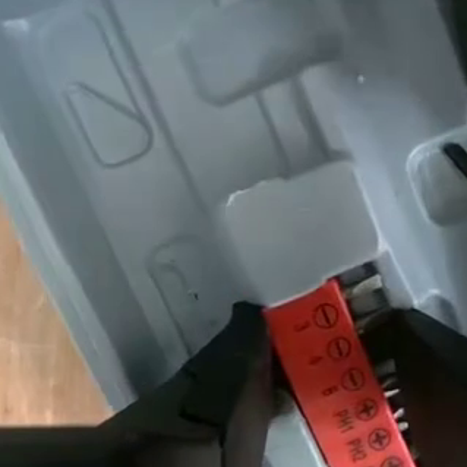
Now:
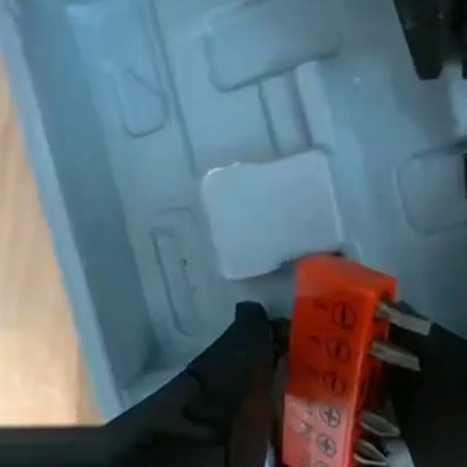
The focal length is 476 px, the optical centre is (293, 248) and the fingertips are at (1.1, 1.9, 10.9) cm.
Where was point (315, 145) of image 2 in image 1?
[334, 153]
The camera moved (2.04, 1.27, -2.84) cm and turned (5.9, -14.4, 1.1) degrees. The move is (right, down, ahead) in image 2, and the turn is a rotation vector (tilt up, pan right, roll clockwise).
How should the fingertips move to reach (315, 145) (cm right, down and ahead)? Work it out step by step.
In image 1: (334, 153)
Lens distortion: small
Corrected for the turn = (334, 153) rotated by (-5.9, 14.4, -1.1) degrees = (457, 198)
Disparity in x = 457 - 315 = 142 px
Pixels from centre = 457 - 293 = 164 px
Depth = (focal length × move right - pixels from centre × move ahead) / disparity = (476 × 2.04 - 164 × (-2.84)) / 142 = (971.04 - (-465.76)) / 142 = 1436.8 / 142 = 10.1 cm
Right of the camera = (x - centre x) × depth / focal length = (315 - 293) × 10.1 / 476 = 0.5 cm
Down from the camera = (y - centre y) × depth / focal length = (145 - 248) × 10.1 / 476 = -2.2 cm
Offset = (right, down, depth) - fingertips = (0.5, -2.2, 10.1) - (1.1, 1.9, 10.9) = (-0.6, -4.1, -0.8) cm
If I closed now, would that point be between the fingertips? no
